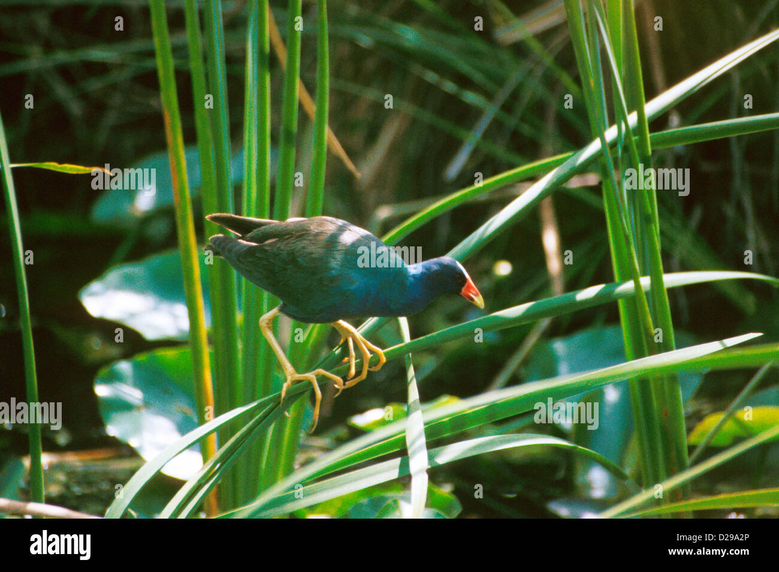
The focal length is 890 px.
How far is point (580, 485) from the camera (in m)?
1.234
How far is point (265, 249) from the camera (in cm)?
89.4
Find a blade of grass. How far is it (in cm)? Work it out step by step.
Pixel: (483, 412)
Edges: (241, 509), (755, 334)
Apparent span = sqrt((755 - 241)^2 + (509 - 334)^2) = 543 px
Physical span: about 46.8 cm
Depth = focal length * physical span / apparent span = 890 * 46.8 / 543 = 76.7 cm
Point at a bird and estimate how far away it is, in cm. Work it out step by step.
Pixel: (334, 283)
Edges: (205, 247), (483, 306)
Apparent span = sqrt((483 - 205)^2 + (306 - 247)^2) = 284 px
Physical span: about 28.2 cm
Depth = focal length * physical span / apparent span = 890 * 28.2 / 284 = 88.4 cm
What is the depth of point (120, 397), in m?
1.224
